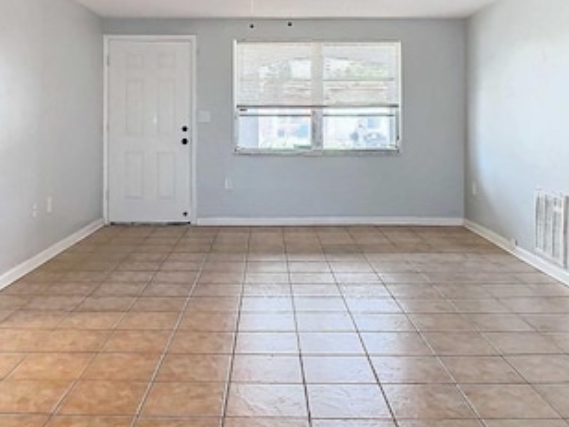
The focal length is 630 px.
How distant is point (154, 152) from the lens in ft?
22.1

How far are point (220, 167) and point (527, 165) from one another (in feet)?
10.2

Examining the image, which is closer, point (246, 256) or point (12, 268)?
point (12, 268)

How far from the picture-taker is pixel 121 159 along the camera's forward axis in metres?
6.72

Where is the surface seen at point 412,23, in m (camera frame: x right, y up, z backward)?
(1.38, 2.05, -6.61)

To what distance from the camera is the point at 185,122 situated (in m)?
6.70

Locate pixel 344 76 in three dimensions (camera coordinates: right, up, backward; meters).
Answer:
(0.65, 1.50, -6.76)

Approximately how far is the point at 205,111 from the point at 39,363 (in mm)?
4081

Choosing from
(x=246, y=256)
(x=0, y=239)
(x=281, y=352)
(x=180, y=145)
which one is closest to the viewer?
(x=281, y=352)

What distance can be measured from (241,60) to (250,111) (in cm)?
57

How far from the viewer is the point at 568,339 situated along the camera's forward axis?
136 inches

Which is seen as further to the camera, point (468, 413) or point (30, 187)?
point (30, 187)

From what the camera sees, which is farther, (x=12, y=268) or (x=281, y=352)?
(x=12, y=268)

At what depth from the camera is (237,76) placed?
6.67 m

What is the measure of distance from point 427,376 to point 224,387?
35.8 inches

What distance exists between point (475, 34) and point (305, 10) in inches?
70.8

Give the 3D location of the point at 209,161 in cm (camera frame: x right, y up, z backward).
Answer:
(-81, 58, -679)

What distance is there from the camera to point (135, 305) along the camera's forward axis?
3.94 meters

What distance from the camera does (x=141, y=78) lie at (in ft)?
21.6

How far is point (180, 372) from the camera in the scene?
295 cm

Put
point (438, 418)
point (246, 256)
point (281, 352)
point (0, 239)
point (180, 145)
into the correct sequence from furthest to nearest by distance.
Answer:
point (180, 145)
point (246, 256)
point (0, 239)
point (281, 352)
point (438, 418)

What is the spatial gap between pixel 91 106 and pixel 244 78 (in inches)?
64.7

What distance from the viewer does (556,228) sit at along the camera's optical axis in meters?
4.66
